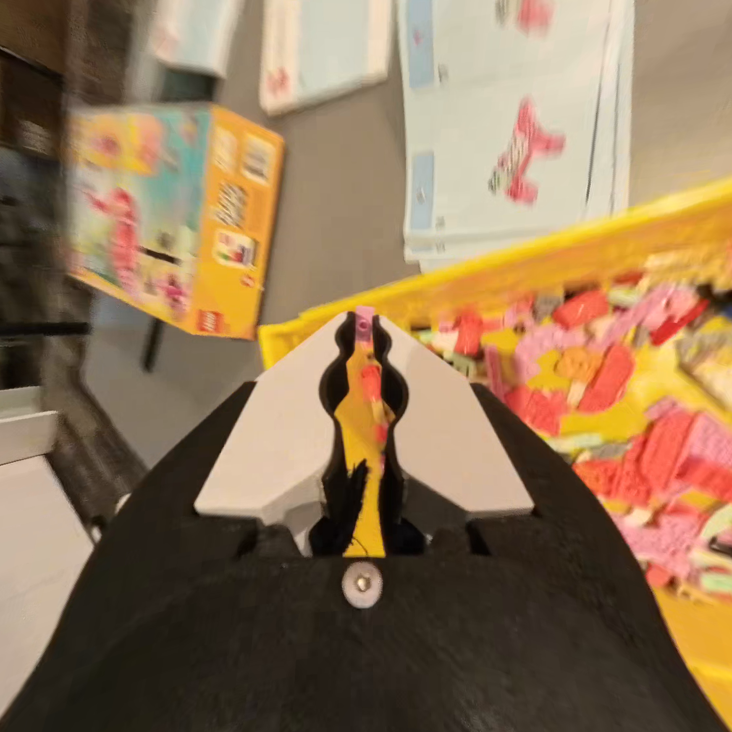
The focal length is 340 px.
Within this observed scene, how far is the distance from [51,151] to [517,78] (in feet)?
10.168

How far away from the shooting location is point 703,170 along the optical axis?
0.577 feet

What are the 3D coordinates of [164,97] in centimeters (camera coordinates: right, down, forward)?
(-23.8, -31.8, 38.8)

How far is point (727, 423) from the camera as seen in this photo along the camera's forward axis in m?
0.183

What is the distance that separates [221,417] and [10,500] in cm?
345.7

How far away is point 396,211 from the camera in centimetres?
26.5

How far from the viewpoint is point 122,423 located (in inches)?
21.28

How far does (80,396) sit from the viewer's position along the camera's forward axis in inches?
93.34

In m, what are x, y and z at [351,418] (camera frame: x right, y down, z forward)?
(-0.011, 0.039, 0.260)

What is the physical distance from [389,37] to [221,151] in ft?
0.515

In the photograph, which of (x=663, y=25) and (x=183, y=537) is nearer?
(x=183, y=537)

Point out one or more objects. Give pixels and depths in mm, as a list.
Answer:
- yellow bin (508, 265): 145 mm

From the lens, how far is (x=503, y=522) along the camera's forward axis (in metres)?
0.064

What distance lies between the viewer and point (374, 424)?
11.21 inches

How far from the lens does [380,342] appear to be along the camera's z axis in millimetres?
126

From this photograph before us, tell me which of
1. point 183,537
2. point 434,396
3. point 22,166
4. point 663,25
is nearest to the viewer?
point 183,537

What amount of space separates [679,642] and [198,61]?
0.597m

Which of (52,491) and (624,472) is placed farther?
(52,491)
